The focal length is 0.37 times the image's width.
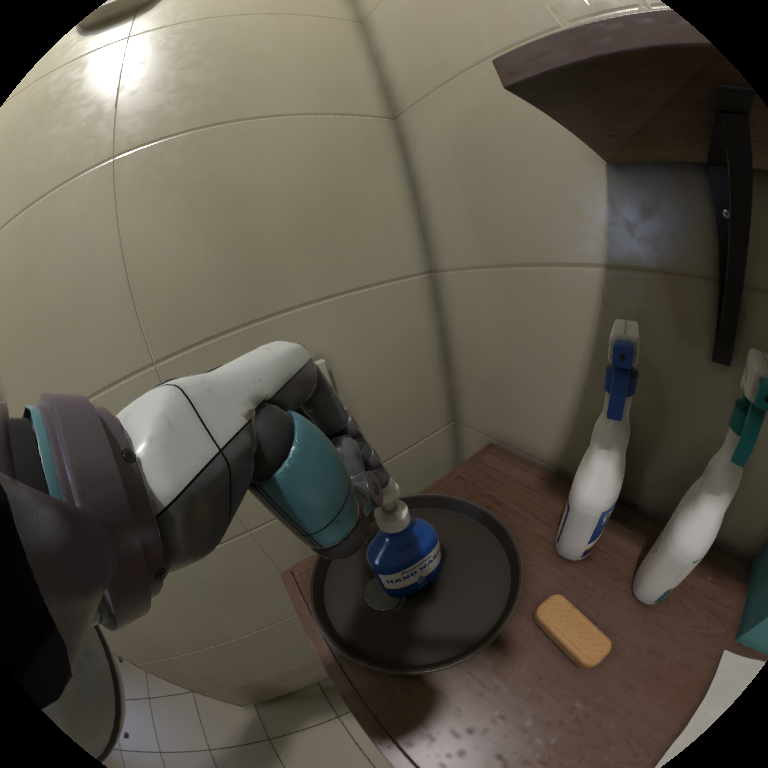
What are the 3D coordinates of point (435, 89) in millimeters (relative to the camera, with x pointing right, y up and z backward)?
(76, 437, -255)

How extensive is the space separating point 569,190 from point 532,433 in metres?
0.348

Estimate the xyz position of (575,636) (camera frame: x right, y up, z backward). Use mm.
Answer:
(174, -230, -143)

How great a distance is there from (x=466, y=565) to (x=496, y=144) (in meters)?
0.523

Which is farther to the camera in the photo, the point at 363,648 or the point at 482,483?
the point at 482,483

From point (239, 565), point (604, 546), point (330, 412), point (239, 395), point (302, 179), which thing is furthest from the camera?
point (239, 565)

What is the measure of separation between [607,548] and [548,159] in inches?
18.28

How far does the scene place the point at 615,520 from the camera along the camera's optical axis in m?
0.263

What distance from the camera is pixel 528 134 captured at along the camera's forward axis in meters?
0.209

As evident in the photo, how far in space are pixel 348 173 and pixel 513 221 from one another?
0.247 metres

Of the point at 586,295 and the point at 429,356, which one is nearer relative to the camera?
the point at 586,295

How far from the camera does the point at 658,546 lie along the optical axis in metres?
0.152

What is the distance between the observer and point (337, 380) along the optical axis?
0.419 m

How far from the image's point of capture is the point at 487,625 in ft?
0.682

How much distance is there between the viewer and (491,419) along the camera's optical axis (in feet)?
1.569

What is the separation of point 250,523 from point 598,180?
651 millimetres

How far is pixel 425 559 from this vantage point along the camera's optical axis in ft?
0.817

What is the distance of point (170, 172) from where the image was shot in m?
0.217

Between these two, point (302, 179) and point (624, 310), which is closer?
point (624, 310)

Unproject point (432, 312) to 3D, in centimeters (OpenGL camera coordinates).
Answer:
(8.5, 12.5, -48.2)

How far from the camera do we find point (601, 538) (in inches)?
9.87

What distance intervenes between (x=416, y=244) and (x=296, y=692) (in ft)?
4.716

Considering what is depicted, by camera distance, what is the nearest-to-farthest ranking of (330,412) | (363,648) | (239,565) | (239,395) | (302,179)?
(239,395) < (330,412) < (363,648) < (302,179) < (239,565)
